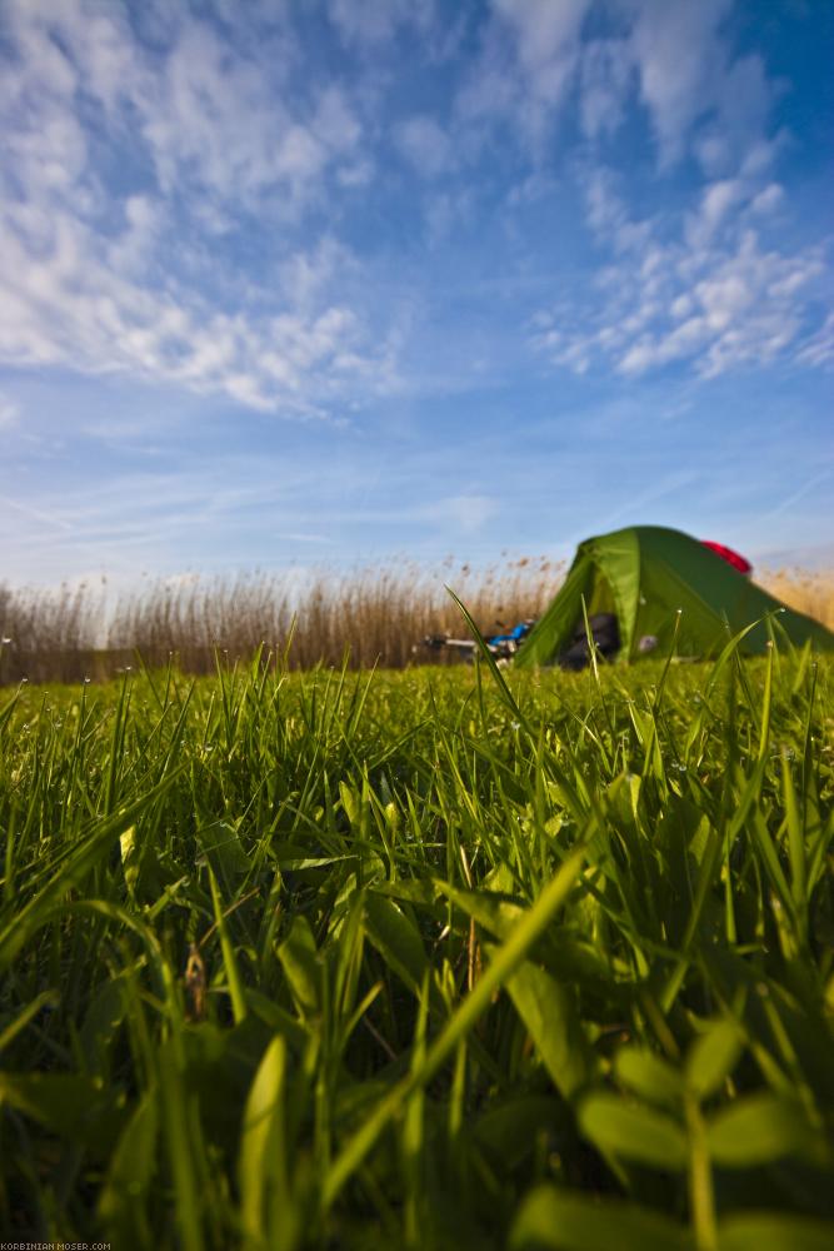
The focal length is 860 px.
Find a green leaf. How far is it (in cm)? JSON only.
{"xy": [263, 1142], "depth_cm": 20.6}
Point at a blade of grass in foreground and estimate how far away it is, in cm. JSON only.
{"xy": [458, 1022], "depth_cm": 18.7}
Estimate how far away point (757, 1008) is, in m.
0.255
